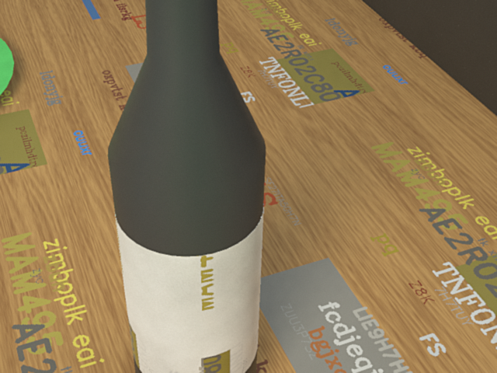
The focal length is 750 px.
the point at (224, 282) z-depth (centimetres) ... 37.2
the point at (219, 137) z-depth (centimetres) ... 32.8
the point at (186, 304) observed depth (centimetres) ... 37.5
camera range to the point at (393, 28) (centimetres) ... 84.9
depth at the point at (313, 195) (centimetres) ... 62.1
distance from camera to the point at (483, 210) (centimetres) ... 61.0
